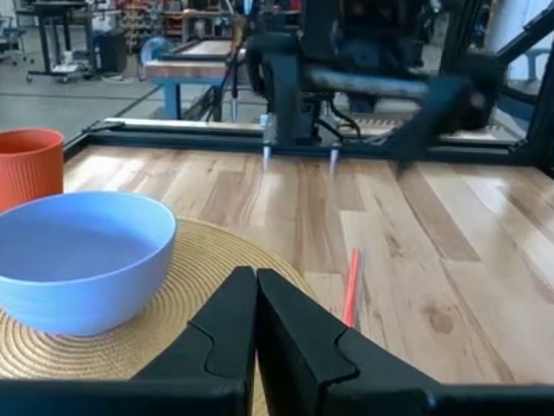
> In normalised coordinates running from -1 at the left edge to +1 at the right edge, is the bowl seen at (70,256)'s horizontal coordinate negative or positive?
negative
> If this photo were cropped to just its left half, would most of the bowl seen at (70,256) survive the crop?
yes
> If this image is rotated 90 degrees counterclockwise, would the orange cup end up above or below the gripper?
below
